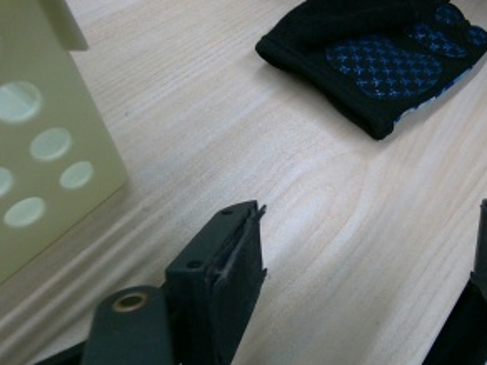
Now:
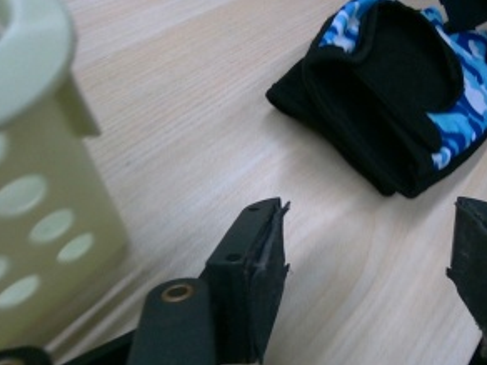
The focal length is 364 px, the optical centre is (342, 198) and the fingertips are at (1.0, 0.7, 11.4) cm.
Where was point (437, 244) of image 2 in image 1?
[430, 182]
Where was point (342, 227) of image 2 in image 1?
[335, 167]
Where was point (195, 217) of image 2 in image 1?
[192, 161]
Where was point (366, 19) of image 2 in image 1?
out of view
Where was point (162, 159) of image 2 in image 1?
[159, 109]
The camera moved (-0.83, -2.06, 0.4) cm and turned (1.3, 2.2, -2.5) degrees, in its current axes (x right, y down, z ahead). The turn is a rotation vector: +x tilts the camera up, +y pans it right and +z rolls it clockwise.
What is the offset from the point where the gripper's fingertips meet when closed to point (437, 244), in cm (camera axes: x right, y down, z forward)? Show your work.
In image 1: (430, 182)
Lens distortion: small
Without the rotation = (430, 182) rotated by (-1.3, -2.2, 2.5) degrees = (416, 194)
Shift in y = 194 − 244 = -50 px
Pixels from centre = 194 − 198 = -4 px
Depth = (focal length × move down − pixels from centre × move ahead) ÷ shift = (364 × (-2.06) − (-4) × 0.4) ÷ (-50) = (-749.84 − (-1.6)) ÷ (-50) = -748.24 ÷ (-50) = 15.0 cm
Right of the camera = (x − centre x) × depth ÷ focal length = (437 − 342) × 15.0 ÷ 364 = 3.9 cm
Down from the camera = (y − centre y) × depth ÷ focal length = (244 − 198) × 15.0 ÷ 364 = 1.9 cm
From the fingertips = (right, down, depth) − fingertips = (3.9, 1.9, 15.0) − (1.0, 0.7, 11.4) = (2.9, 1.2, 3.6) cm
Is that point where the fingertips would close? no
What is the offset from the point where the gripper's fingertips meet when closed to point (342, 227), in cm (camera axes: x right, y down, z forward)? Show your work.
In image 1: (335, 167)
Lens distortion: small
Without the rotation = (335, 167) rotated by (-1.3, -2.2, 2.5) degrees = (322, 175)
Shift in y = 175 − 227 = -52 px
Pixels from centre = 175 − 198 = -23 px
Depth = (focal length × move down − pixels from centre × move ahead) ÷ shift = (364 × (-2.06) − (-23) × 0.4) ÷ (-52) = (-749.84 − (-9.2)) ÷ (-52) = -740.64 ÷ (-52) = 14.2 cm
Right of the camera = (x − centre x) × depth ÷ focal length = (342 − 342) × 14.2 ÷ 364 = 0.0 cm
Down from the camera = (y − centre y) × depth ÷ focal length = (227 − 198) × 14.2 ÷ 364 = 1.1 cm
From the fingertips = (right, down, depth) − fingertips = (0.0, 1.1, 14.2) − (1.0, 0.7, 11.4) = (-1.0, 0.4, 2.8) cm
Is that point where the fingertips would close? no
